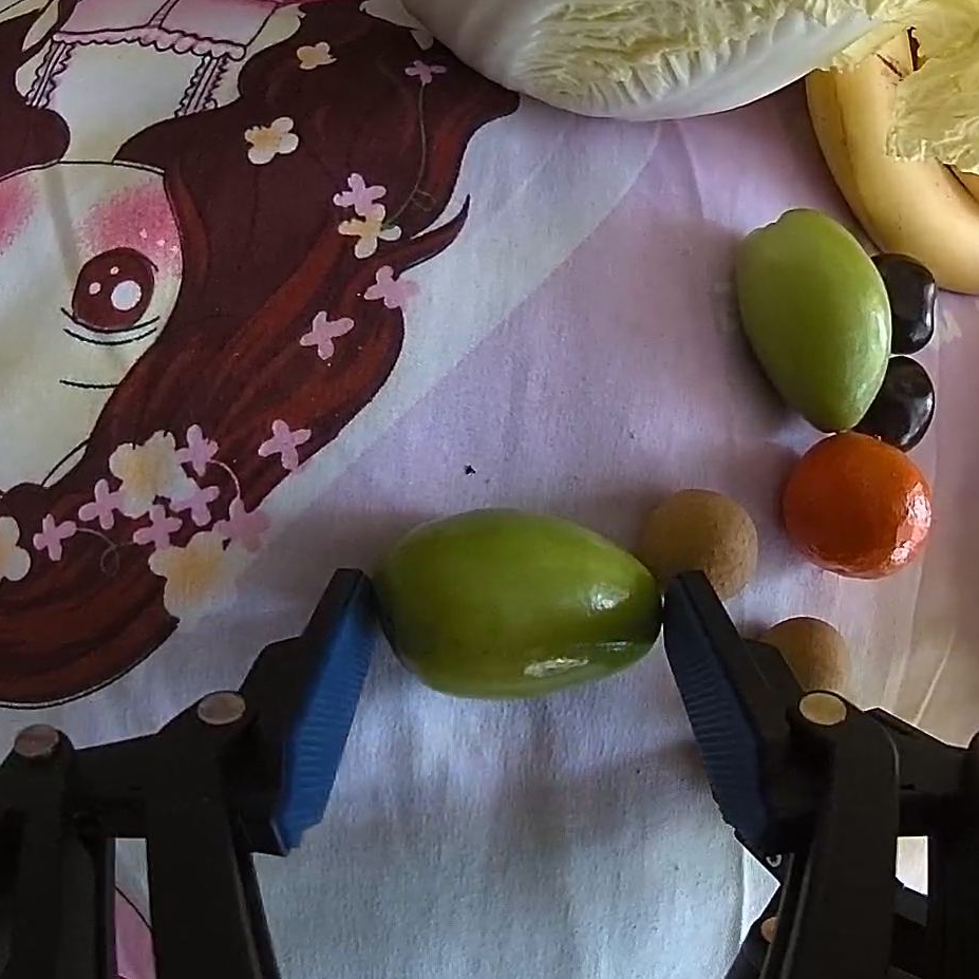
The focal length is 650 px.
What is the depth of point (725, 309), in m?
0.158
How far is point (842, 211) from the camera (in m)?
0.177
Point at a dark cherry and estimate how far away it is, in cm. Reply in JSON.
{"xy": [914, 292], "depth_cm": 15.9}
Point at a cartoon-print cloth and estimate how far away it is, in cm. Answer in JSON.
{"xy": [115, 273], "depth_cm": 12.0}
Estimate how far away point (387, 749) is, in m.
0.118
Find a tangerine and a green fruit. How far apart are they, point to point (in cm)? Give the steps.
Tangerine: at (854, 502), depth: about 13.1 cm
Green fruit: at (496, 601), depth: about 10.4 cm
Gap in the image plane: about 8.0 cm
Depth gap = 13.1 - 10.4 = 2.7 cm
Straight-line distance = sqrt(gap in the image plane^2 + depth gap^2) = sqrt(8.0^2 + 2.7^2) = 8.4 cm
